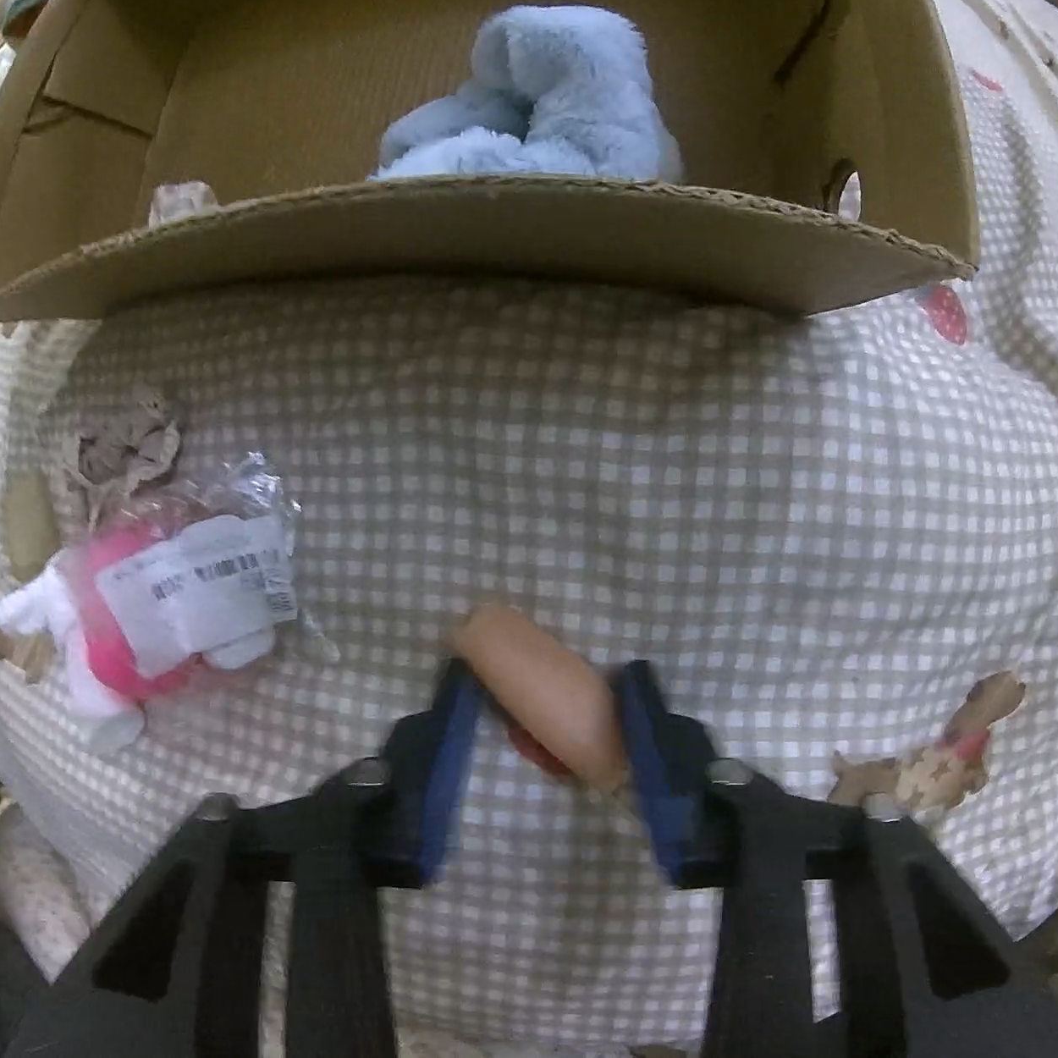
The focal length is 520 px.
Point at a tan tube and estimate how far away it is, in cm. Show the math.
Pixel: (542, 681)
Edges: (521, 724), (582, 659)
Size in the image = sqrt((582 - 521)^2 + (724 - 659)^2) = 89 px
True size ≈ 2.0 cm
Distance from the camera = focal length * true size / size in the image = 520 * 2.0 / 89 = 11.7 cm
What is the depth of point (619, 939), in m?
0.10
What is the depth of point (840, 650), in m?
0.11
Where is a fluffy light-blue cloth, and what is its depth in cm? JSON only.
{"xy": [556, 96], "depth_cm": 8.8}
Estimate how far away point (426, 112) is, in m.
0.11
